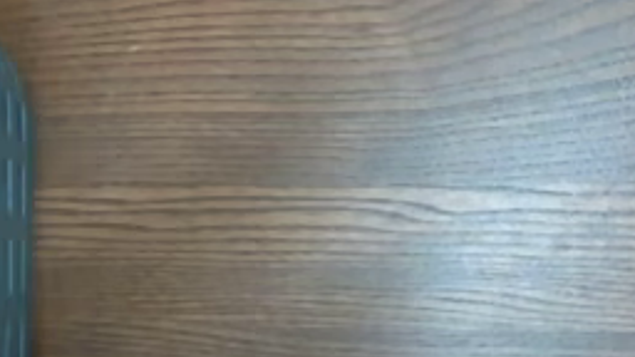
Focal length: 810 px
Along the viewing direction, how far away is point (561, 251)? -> 0.419 meters
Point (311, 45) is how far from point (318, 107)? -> 0.035 meters
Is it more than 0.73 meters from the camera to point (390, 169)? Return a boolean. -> false
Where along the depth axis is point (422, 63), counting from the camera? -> 0.431 meters
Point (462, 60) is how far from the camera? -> 0.430 meters
